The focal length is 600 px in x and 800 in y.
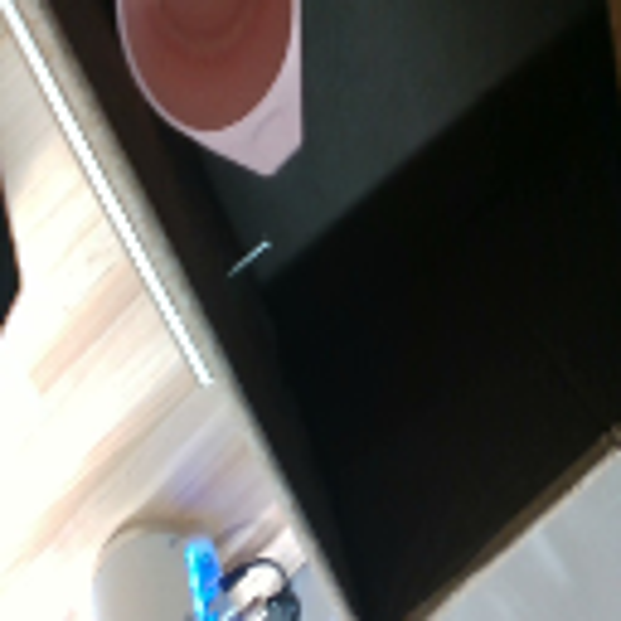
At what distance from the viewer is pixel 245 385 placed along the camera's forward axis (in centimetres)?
24.3

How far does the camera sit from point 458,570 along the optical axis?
0.285 meters

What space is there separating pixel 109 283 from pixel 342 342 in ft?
0.957

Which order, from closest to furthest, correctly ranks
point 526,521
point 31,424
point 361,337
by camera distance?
point 526,521 → point 361,337 → point 31,424

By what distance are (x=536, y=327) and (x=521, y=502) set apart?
91 mm

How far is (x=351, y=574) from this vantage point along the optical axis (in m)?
0.310

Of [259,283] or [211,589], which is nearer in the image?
[259,283]

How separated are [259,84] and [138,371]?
0.411 m

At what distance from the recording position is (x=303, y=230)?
42.4cm

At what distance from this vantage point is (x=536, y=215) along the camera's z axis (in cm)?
40.5

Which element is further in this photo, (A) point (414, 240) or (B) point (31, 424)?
(B) point (31, 424)

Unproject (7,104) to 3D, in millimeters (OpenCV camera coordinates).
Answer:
(-266, -134, 529)

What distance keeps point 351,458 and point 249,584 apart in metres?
0.476

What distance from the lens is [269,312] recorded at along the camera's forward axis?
16.98 inches

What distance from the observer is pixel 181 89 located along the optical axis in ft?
0.962

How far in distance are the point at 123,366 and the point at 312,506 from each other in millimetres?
402

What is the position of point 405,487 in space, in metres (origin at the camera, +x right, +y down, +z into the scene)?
(0.051, 0.073, 0.328)

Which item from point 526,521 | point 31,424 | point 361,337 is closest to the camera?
point 526,521

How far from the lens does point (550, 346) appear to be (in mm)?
337

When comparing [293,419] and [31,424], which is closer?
[293,419]

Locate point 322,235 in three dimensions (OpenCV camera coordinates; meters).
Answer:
(0.008, -0.040, 0.428)

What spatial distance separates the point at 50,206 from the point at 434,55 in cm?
36.8

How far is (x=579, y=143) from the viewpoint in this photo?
1.406ft
